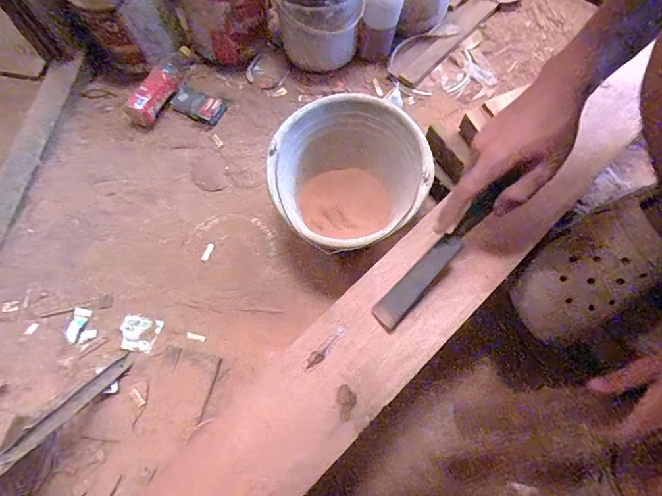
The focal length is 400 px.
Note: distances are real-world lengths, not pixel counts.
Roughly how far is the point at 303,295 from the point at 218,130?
401 millimetres

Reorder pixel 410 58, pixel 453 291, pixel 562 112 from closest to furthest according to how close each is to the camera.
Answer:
pixel 562 112 < pixel 453 291 < pixel 410 58

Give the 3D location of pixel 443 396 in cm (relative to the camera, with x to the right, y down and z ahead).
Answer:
(18.1, 23.8, 63.6)

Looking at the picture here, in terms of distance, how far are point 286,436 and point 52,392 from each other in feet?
1.519

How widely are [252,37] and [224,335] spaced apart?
646 millimetres

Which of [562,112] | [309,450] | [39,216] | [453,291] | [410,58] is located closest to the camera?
[562,112]

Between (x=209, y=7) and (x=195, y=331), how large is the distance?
1.982ft

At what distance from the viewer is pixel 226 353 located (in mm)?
639

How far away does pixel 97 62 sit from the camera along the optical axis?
2.786 feet

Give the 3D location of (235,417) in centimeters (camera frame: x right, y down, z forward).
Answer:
(-9.7, 17.2, 40.2)

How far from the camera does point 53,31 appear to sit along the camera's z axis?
2.567ft

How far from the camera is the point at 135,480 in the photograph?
53.8 cm

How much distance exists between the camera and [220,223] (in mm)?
750

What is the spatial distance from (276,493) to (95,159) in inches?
28.61

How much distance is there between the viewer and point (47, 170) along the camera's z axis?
76.9 centimetres

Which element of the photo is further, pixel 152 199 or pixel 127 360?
pixel 152 199

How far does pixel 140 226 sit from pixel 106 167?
0.157 meters

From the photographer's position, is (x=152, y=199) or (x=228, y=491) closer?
(x=228, y=491)

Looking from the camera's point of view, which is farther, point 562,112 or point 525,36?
point 525,36

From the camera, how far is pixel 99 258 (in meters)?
0.727

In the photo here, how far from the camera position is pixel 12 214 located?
730 mm

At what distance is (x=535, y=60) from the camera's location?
867 mm

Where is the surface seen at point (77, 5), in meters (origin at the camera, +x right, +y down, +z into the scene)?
(-0.457, -0.438, 0.715)
